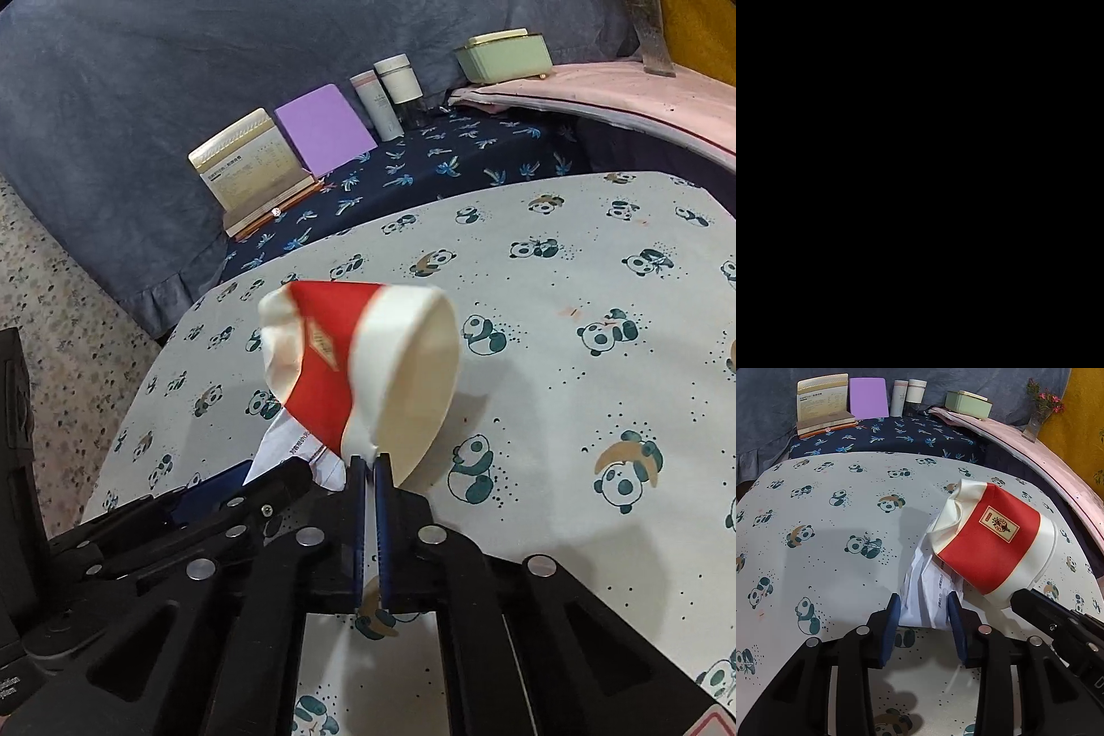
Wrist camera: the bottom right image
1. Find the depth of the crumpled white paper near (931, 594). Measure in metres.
around 0.115 m
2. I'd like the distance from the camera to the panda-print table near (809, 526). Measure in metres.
around 0.165 m
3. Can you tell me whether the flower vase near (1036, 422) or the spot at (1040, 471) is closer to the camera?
the spot at (1040, 471)
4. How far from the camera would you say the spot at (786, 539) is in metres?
around 0.150 m
